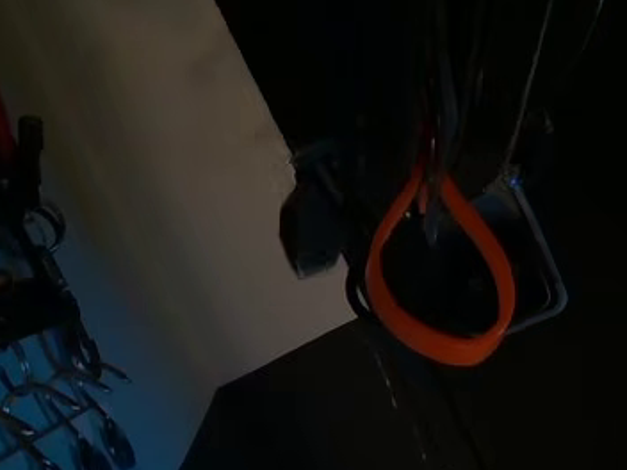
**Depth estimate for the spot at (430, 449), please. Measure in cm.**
82.1 cm.

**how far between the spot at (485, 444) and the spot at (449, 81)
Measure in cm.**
83.9 cm.

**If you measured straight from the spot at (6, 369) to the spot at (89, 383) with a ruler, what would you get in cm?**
8.4 cm.

